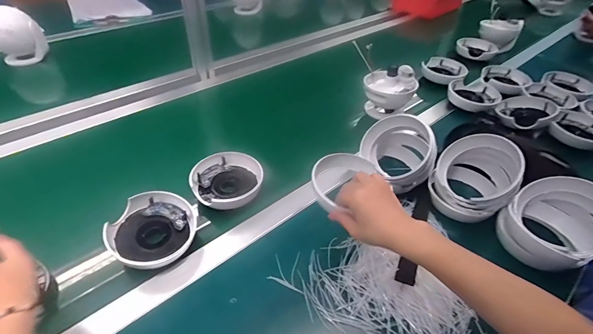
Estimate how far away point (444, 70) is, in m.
0.881
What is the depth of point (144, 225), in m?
0.448
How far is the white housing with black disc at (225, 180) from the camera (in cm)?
55.2
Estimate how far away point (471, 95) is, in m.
0.778
